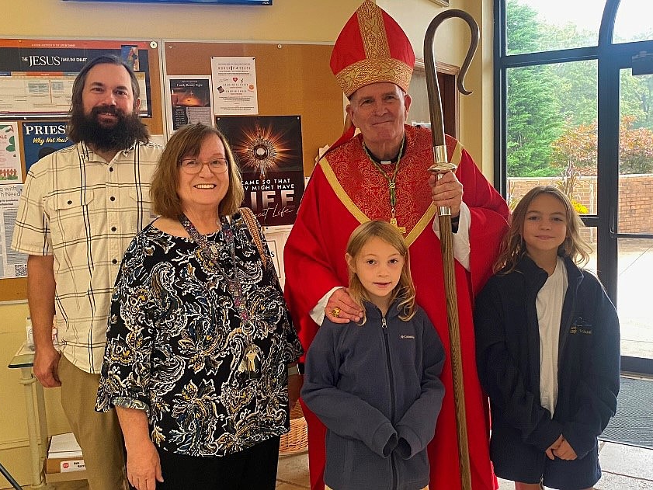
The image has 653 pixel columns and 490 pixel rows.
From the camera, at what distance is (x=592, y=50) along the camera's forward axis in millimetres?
4486

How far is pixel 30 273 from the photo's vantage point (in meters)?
2.11

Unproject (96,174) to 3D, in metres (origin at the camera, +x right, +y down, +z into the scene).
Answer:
(-0.71, -0.22, 2.05)

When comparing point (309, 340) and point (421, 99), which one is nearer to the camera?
point (309, 340)

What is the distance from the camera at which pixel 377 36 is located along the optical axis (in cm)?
212

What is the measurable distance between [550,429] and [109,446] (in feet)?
4.43

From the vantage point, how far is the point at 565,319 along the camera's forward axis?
6.61 feet

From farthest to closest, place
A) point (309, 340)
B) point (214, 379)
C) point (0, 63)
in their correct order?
point (0, 63) → point (309, 340) → point (214, 379)

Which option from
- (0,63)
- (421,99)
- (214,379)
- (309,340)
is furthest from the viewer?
(421,99)

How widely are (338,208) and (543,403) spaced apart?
2.84 feet

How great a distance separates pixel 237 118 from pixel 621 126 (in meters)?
2.65

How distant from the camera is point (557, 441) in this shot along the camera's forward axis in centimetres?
199

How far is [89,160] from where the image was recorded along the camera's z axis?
2067 mm

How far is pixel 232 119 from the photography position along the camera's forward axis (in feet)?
11.0

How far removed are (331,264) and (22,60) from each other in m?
1.85

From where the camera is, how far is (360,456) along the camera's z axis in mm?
1749

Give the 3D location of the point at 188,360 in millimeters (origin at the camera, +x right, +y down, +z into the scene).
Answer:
(-337, 282, 1629)

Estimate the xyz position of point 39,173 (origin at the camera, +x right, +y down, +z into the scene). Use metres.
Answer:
(-0.89, -0.22, 2.07)

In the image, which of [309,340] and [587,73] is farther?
[587,73]

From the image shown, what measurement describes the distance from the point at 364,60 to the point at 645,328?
346 cm

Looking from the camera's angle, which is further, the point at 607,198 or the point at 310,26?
the point at 607,198

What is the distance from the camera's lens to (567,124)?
4.68 metres

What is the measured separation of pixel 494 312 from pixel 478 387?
257 millimetres
